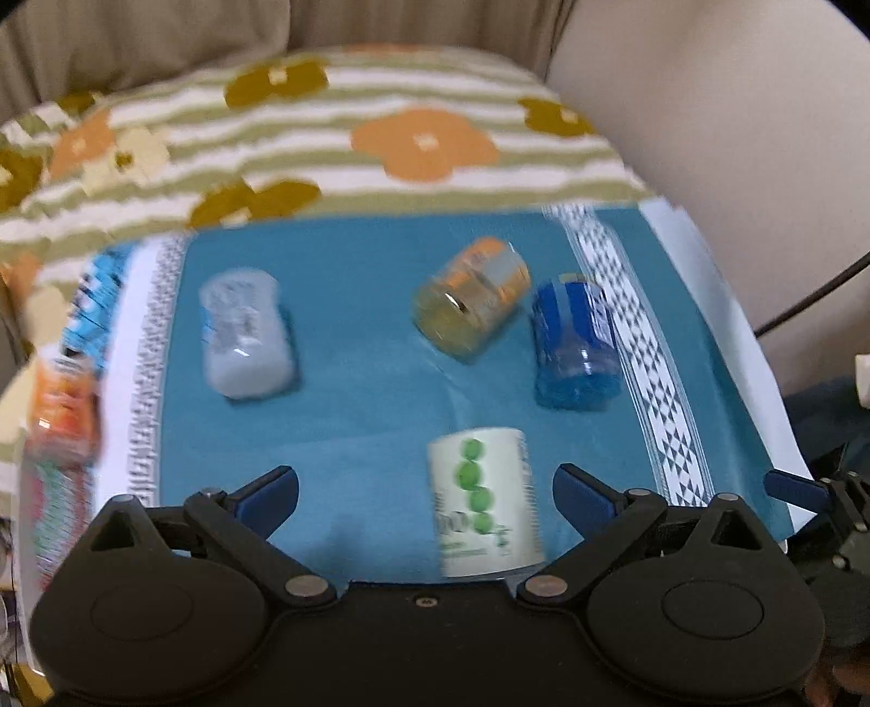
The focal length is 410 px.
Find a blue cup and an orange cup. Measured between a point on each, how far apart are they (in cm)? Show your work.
Blue cup: at (577, 343), depth ≈ 26.8 cm
Orange cup: at (471, 299), depth ≈ 27.0 cm
Difference in the image plane ≈ 8.0 cm
Depth difference = 27.0 - 26.8 = 0.2 cm
Total distance = √(difference in the image plane² + depth difference²) = √(8.0² + 0.2²) = 8.0 cm
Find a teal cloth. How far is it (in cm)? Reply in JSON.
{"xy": [354, 381], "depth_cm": 29.6}
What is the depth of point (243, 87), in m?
0.732
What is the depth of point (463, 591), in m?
0.061
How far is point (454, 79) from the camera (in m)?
0.841
